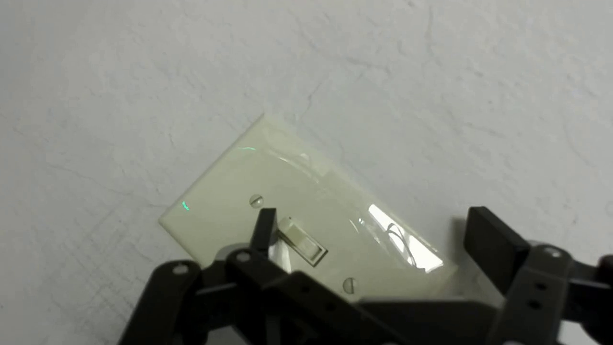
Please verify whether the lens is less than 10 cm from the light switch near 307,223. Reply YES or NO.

NO

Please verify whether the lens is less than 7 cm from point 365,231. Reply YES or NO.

NO

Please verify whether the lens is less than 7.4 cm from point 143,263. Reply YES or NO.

NO

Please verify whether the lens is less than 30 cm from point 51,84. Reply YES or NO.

YES

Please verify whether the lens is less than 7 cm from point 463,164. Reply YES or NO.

NO

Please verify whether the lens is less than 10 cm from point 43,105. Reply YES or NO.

NO

